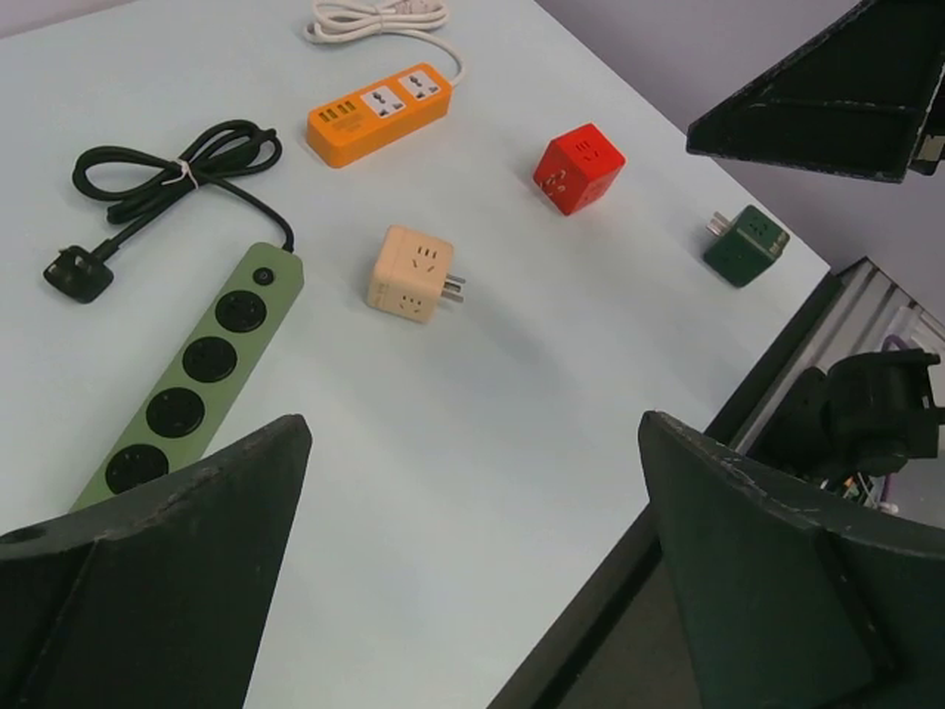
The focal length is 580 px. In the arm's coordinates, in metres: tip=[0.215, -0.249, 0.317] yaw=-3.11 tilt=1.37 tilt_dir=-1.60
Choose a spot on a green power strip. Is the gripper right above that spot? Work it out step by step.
Green power strip: pixel (169, 435)
Going straight down, the gripper lands at: (360, 564)
Gap right in the picture ≈ -0.136 m
Gap up in the picture ≈ 0.075 m
Picture right, in the arm's axes = (cos(yaw), sin(yaw)) = (cos(-3.11), sin(-3.11)) = (-1.000, -0.032)
Picture up, in the arm's axes = (-sin(yaw), cos(yaw)) = (0.032, -1.000)
Move = gap right × picture right + gap up × picture up = -0.136 × (-1.000, -0.032) + 0.075 × (0.032, -1.000) = (0.138, -0.071) m
New position = tip + move = (0.215, -0.249) + (0.138, -0.071) = (0.353, -0.320) m
Length of the move = √(0.138² + (-0.071)²) = 0.155 m
Lined up (within 0.02 m)? 0.155 ≥ 0.02, so no
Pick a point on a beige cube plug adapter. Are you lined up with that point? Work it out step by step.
Beige cube plug adapter: pixel (411, 279)
Going straight down, the gripper lands at: (360, 564)
Gap right in the picture ≈ 0.020 m
Gap up in the picture ≈ 0.208 m
Picture right, in the arm's axes = (cos(yaw), sin(yaw)) = (cos(-3.11), sin(-3.11)) = (-1.000, -0.032)
Picture up, in the arm's axes = (-sin(yaw), cos(yaw)) = (0.032, -1.000)
Move = gap right × picture right + gap up × picture up = 0.020 × (-1.000, -0.032) + 0.208 × (0.032, -1.000) = (-0.013, -0.209) m
New position = tip + move = (0.215, -0.249) + (-0.013, -0.209) = (0.202, -0.458) m
Length of the move = √((-0.013)² + (-0.209)²) = 0.209 m
Lined up (within 0.02 m)? 0.209 ≥ 0.02, so no
